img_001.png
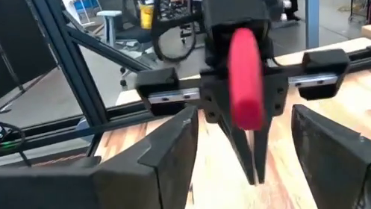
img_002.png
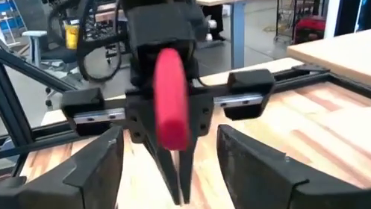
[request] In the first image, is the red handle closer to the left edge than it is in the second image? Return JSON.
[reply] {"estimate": "no"}
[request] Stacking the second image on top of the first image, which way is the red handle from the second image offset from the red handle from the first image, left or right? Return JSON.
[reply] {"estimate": "left"}
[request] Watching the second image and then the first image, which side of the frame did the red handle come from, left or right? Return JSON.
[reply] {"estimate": "left"}
